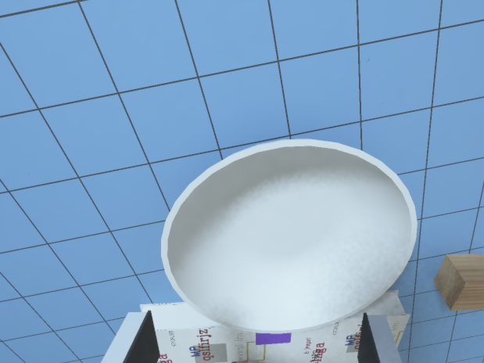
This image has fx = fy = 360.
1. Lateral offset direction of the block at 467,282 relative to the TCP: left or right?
Right.
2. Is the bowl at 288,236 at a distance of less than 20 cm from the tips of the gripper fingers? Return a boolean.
True
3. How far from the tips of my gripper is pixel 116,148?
Approximately 11.5 cm.
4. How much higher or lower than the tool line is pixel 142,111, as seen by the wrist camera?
Up 7.1 cm.
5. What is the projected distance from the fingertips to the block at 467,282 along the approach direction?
Approximately 8.4 cm.
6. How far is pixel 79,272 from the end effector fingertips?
Approximately 14.5 cm.
